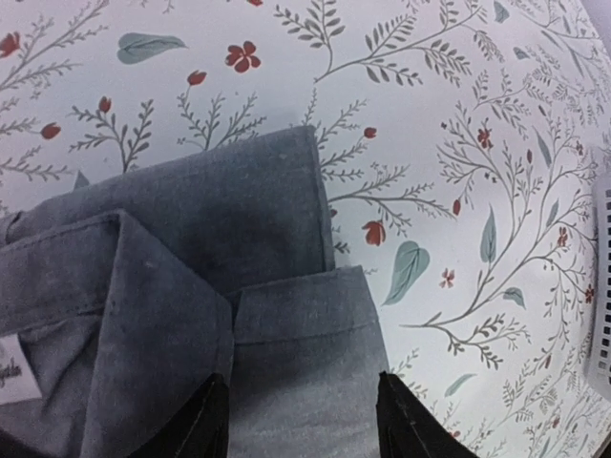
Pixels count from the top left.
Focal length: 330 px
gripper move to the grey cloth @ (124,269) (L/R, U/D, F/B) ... left 5 centimetres, up 4 centimetres and forward 1 centimetre
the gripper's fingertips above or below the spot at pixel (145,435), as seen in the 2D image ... above
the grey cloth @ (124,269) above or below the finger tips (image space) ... above
